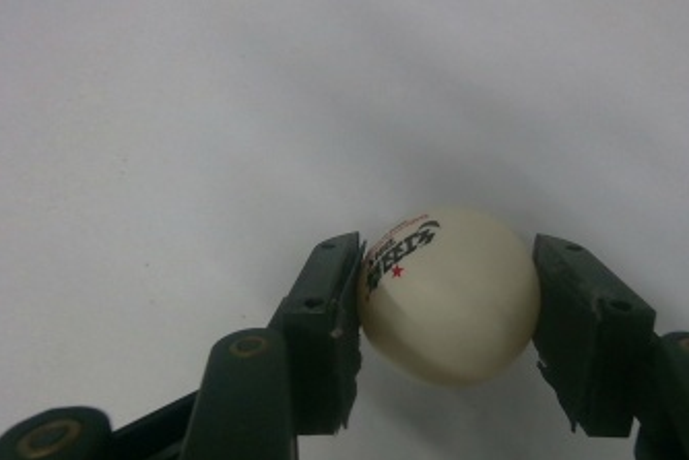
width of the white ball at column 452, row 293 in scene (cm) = 3.6
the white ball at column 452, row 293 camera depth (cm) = 8.3
